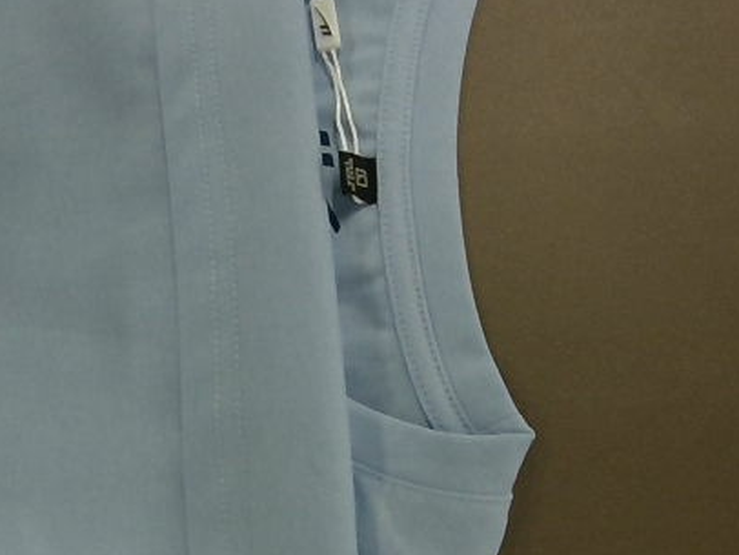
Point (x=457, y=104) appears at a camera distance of 26.7 cm.
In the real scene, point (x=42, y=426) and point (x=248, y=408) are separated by 6.6 cm, point to point.
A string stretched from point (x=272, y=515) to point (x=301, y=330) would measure 5.5 cm.
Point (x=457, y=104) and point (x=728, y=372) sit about 11.3 cm from each other.
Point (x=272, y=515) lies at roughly 24.3 cm from the camera.
